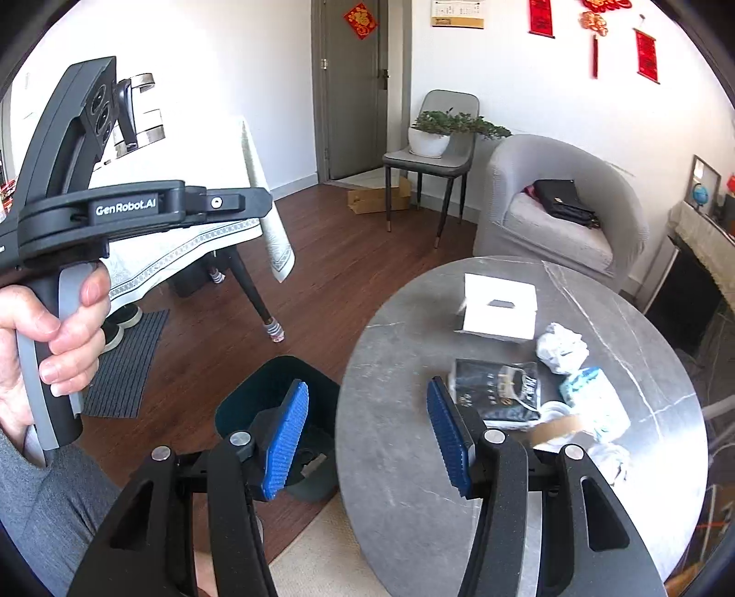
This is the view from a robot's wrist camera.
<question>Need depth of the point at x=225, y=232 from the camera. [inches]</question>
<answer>Relative to the camera, the point at x=225, y=232 sits at a depth of 21.8 inches.</answer>
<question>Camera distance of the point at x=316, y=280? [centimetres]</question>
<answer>Relative to the camera, the point at x=316, y=280 sits at a depth of 121.1 centimetres.</answer>
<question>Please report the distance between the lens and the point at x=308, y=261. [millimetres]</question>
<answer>The estimated depth of the point at x=308, y=261 from the camera is 1332 millimetres.</answer>
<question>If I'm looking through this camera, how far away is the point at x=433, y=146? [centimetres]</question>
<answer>Relative to the camera, the point at x=433, y=146 sits at a depth of 122.2 centimetres.</answer>
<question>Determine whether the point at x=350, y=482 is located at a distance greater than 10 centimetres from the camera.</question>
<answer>yes</answer>
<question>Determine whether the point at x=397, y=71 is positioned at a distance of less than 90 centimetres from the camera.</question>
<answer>no</answer>
